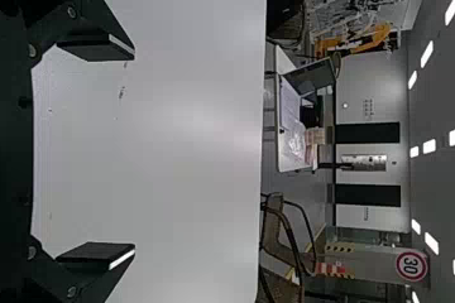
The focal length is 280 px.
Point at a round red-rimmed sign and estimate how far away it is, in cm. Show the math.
Location: (411, 265)
Endpoints: (396, 266), (426, 266)
Span in pixels = 426 − 396 = 30 px
Actual span ≈ 43.3 cm
Distance = focal length × actual span ÷ span in pixels = 280 × 43.3 ÷ 30 = 404.1 cm
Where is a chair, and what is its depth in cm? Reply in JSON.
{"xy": [276, 237], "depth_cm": 209.6}
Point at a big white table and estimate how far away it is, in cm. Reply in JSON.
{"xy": [181, 164], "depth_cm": 41.7}
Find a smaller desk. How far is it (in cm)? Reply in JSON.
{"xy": [282, 152], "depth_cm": 130.8}
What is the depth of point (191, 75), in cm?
44.8
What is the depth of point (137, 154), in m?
0.34
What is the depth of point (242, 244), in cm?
60.9
